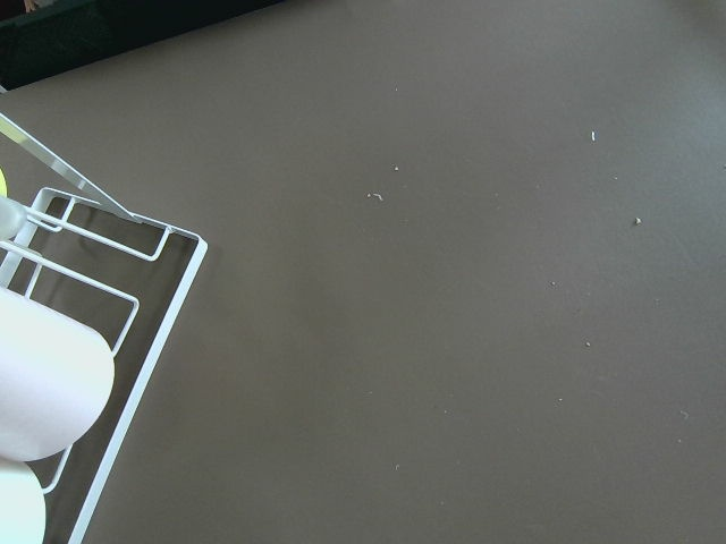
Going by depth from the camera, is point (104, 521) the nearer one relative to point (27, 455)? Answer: no
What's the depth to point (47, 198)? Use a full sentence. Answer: From the lens, point (47, 198) is about 39.0 cm away.
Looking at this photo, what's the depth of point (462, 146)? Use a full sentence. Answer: In this image, the depth of point (462, 146) is roughly 39.1 cm.
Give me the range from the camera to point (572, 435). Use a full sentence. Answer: In camera coordinates, point (572, 435) has a depth of 33.4 cm.
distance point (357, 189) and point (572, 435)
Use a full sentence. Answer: The vector from point (357, 189) to point (572, 435) has a length of 22.0 cm.
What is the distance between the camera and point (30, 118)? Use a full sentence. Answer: Point (30, 118) sits 41.6 cm from the camera.
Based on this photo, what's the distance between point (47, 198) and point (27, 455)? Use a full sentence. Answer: Between point (47, 198) and point (27, 455), the distance is 21.2 cm.
